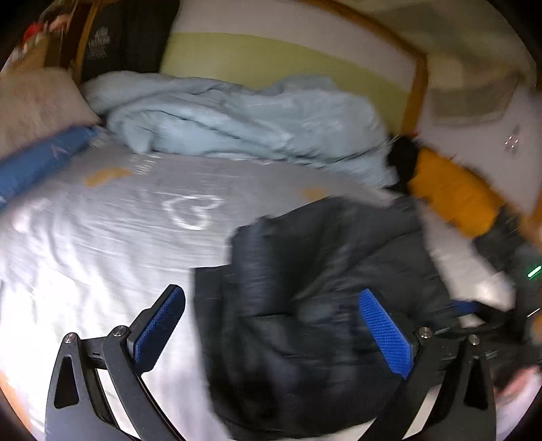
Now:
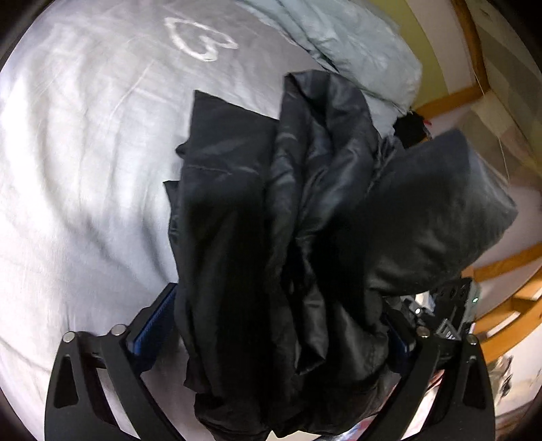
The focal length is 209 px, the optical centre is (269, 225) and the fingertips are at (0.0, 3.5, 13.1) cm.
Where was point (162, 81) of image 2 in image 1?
[180, 258]
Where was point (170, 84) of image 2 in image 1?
[186, 258]
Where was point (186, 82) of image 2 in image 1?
[194, 253]
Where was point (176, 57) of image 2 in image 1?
[182, 236]
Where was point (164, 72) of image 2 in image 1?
[179, 251]
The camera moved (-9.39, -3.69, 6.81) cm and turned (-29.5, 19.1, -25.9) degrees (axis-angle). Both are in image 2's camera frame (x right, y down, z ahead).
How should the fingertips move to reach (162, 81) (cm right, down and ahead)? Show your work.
In image 1: (180, 258)
Lens distortion: too large to triangulate
Depth ≈ 11.8 cm
Right of the camera ≈ -8.4 cm
Down from the camera ≈ -11.3 cm
From the fingertips = (right, down, depth) - fingertips = (-8.4, -11.3, 11.8) - (0.0, 3.5, 13.1) = (-8.4, -14.8, -1.3) cm
Between the fingers? no
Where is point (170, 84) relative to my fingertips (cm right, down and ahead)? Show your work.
In image 1: (186, 258)
Lens distortion: too large to triangulate
Depth ≈ 12.4 cm
Right of the camera ≈ -7.8 cm
Down from the camera ≈ -11.2 cm
From the fingertips = (right, down, depth) - fingertips = (-7.8, -11.2, 12.4) - (0.0, 3.5, 13.1) = (-7.8, -14.7, -0.7) cm
Between the fingers? no
